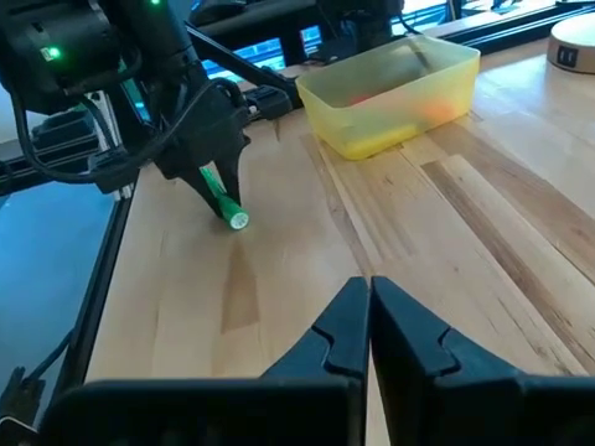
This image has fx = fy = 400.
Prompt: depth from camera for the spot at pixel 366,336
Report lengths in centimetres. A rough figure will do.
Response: around 7 cm

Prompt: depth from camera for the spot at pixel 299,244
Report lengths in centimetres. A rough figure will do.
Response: around 36 cm

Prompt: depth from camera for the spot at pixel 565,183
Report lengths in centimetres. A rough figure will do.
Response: around 33 cm

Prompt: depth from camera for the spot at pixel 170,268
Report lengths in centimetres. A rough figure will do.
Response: around 38 cm

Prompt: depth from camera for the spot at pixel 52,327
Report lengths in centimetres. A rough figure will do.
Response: around 36 cm

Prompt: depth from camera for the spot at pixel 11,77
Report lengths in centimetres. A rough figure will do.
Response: around 27 cm

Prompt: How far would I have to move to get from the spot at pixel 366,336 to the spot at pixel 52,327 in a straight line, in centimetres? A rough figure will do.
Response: around 37 cm

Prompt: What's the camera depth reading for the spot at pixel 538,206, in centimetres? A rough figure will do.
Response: around 32 cm

